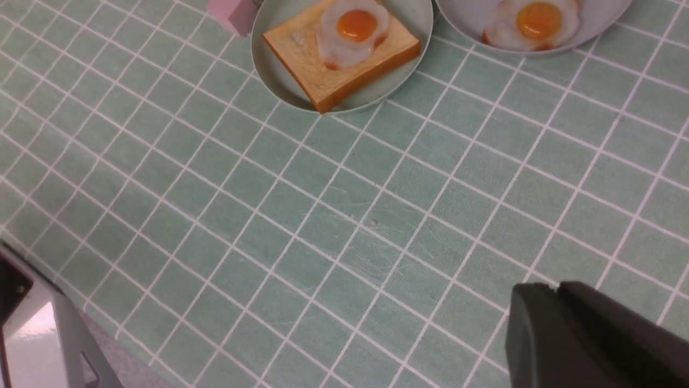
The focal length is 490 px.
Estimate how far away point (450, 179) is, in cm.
44.1
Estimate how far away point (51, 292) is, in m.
0.494
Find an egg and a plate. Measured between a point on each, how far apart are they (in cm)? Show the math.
Egg: at (532, 25), depth ≈ 45.5 cm
Plate: at (596, 20), depth ≈ 45.0 cm
Difference in the image plane ≈ 5.7 cm
Depth difference = 45.5 - 45.0 = 0.5 cm
Straight-line distance = √(difference in the image plane² + depth difference²) = √(5.7² + 0.5²) = 5.7 cm
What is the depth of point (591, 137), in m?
0.425
